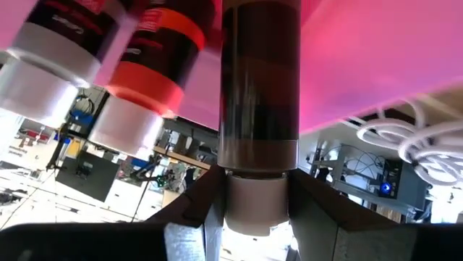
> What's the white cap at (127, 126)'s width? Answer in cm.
2.7
